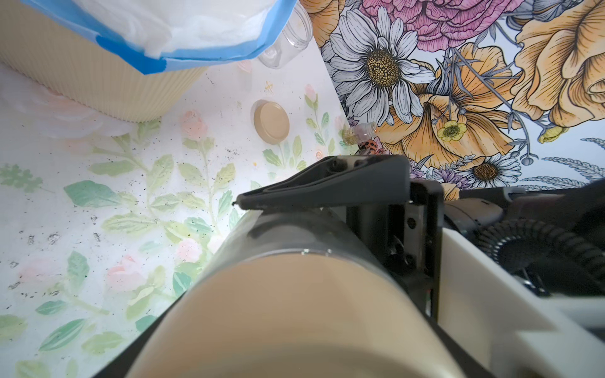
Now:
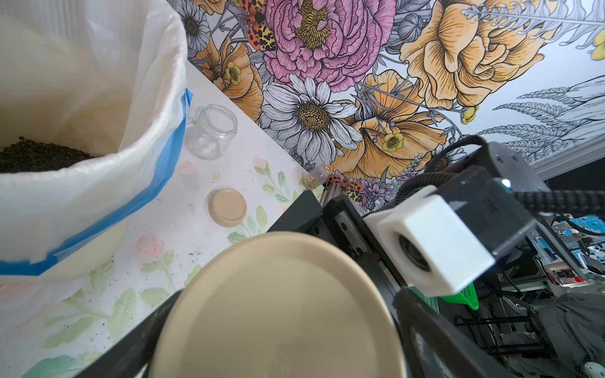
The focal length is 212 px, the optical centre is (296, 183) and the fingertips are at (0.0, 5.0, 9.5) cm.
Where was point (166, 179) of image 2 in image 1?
[264, 46]
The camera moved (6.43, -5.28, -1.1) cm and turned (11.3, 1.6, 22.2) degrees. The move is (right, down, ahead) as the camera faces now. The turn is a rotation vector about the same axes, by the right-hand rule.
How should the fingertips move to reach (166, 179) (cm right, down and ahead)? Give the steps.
Same point in image 1: (264, 46)
Lens distortion: small, but non-square pixels can throw off triangulation
Estimated depth ≈ 20.9 cm
Right of the camera = (x − centre x) × depth / focal length = (166 − 296) × 20.9 / 212 = -12.8 cm
Down from the camera = (y − centre y) × depth / focal length = (179 − 183) × 20.9 / 212 = -0.4 cm
Offset = (right, down, depth) − fingertips = (-12.8, -0.4, 20.9) − (0.0, 5.0, 9.5) = (-12.8, -5.4, 11.4) cm
Would the fingertips close on that exact spot? no
